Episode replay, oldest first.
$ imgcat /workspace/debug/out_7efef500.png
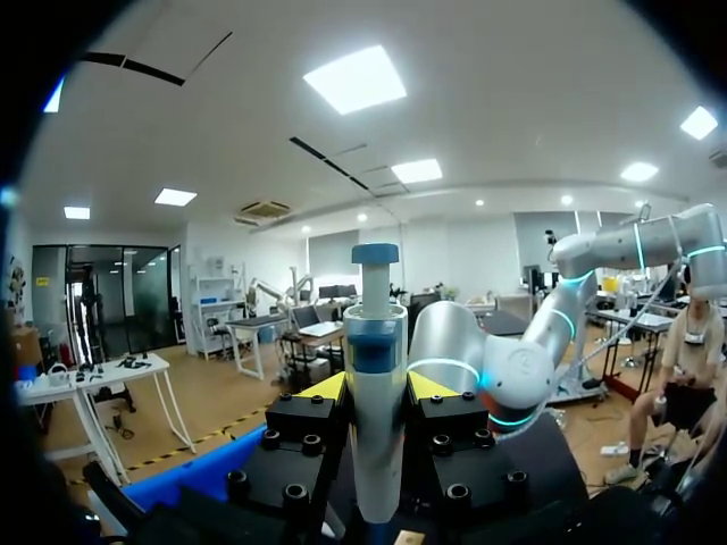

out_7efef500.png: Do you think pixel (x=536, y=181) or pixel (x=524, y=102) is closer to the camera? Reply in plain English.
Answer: Pretty sure it's pixel (x=524, y=102).
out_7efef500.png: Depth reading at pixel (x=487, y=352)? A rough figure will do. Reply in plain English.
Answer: About 0.3m from the camera.
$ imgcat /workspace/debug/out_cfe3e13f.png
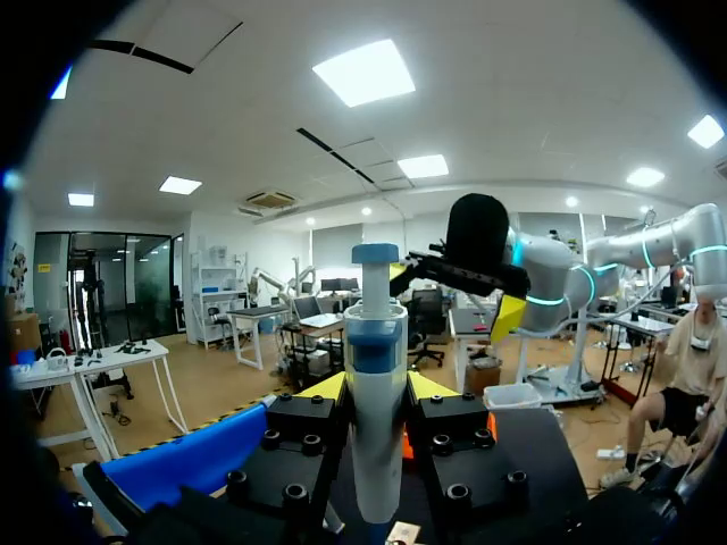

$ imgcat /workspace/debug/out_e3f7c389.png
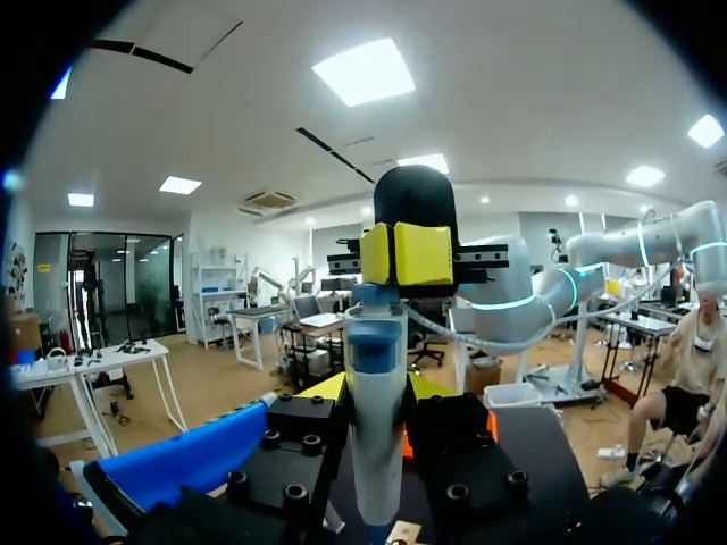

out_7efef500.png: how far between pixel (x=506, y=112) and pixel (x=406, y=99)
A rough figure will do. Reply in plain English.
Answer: Roughly 0.9m.
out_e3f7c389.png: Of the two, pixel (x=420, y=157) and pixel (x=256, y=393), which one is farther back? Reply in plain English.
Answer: The more distant is pixel (x=420, y=157).
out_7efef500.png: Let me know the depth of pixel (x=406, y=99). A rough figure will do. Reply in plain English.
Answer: It's 1.5m away.
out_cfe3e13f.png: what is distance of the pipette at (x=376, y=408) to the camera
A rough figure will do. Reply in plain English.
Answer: That's 0.1m.
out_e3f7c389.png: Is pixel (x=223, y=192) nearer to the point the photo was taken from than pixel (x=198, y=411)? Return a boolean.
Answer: false
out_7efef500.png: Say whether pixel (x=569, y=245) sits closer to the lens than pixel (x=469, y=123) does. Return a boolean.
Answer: true
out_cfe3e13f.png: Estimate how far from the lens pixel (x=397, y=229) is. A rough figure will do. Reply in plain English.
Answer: Approximately 5.4m.
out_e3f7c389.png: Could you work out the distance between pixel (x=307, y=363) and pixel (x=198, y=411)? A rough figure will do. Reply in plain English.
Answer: Roughly 1.2m in a straight line.
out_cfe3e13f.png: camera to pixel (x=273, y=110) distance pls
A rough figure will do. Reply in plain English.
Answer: Its depth is about 1.5m.
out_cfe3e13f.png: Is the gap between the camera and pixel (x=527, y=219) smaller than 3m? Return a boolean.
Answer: false
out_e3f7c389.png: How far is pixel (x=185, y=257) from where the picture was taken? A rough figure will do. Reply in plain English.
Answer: Maybe 3.7m.
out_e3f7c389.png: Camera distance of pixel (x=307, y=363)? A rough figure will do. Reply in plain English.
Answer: 2.2m from the camera.
